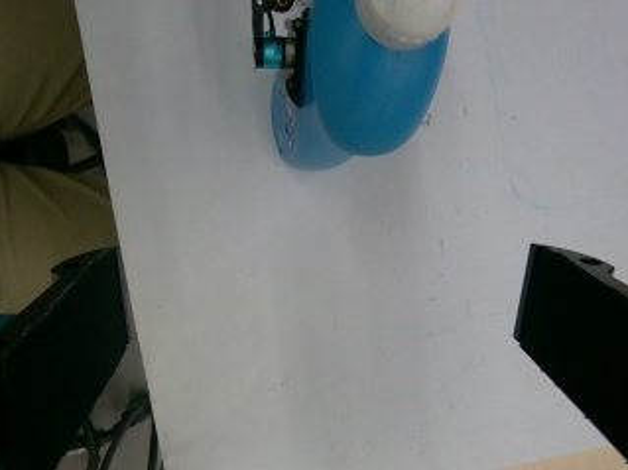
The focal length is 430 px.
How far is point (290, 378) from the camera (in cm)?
31.8
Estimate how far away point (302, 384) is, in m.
0.319
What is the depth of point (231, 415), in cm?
31.5
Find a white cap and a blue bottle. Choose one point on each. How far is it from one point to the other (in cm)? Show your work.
White cap: at (404, 24), depth ≈ 13.0 cm
Blue bottle: at (373, 67), depth ≈ 14.6 cm
Offset in the image plane ≈ 0.9 cm
Depth offset = 14.6 - 13.0 = 1.6 cm
Straight-line distance = sqrt(offset in the image plane^2 + depth offset^2) = sqrt(0.9^2 + 1.6^2) = 1.8 cm
